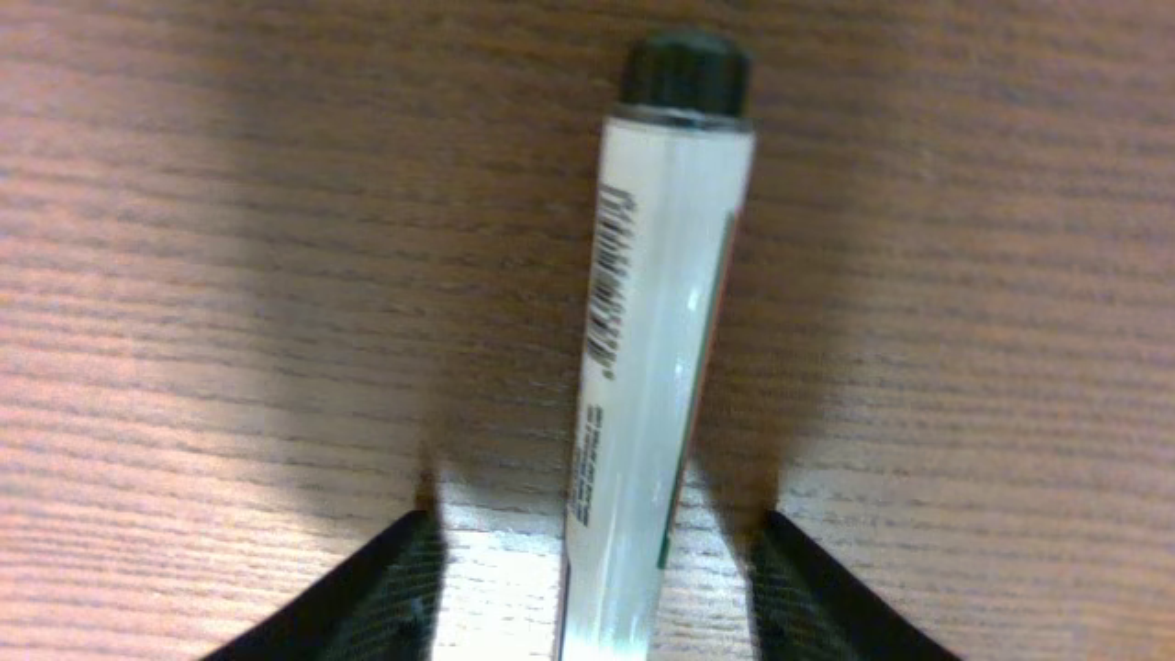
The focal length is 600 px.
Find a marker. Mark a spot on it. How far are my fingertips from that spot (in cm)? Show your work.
Where the fingertips would meet: at (585, 542), depth ≈ 9.5 cm
Marker: at (680, 138), depth ≈ 6.1 cm
Forward = object depth - fingertip depth = 6.1 - 9.5 = -3.4 cm
Right of the fingertips ≈ 1.0 cm
Down from the fingertips ≈ -5.3 cm
Total distance = sqrt(forward^2 + right^2 + down^2) = sqrt((-3.4)^2 + 1.0^2 + (-5.3)^2) = 6.4 cm
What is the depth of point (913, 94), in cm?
7.4
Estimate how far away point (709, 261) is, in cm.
6.9
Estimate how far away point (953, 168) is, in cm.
7.8
